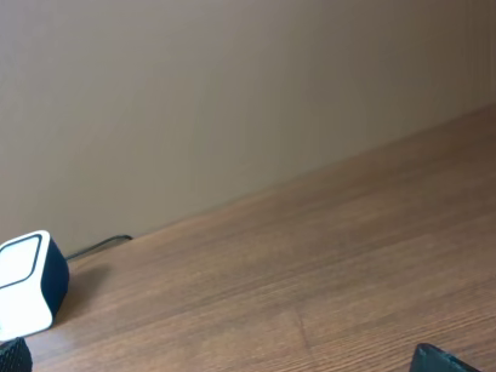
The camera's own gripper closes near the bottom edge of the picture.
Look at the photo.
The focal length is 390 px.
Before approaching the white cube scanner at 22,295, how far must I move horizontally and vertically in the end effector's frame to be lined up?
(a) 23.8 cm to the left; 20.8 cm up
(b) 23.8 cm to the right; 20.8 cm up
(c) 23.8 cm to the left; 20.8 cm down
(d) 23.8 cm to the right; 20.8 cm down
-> (c) 23.8 cm to the left; 20.8 cm down
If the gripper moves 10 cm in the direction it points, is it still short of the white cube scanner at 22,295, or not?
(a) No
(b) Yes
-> (b) Yes
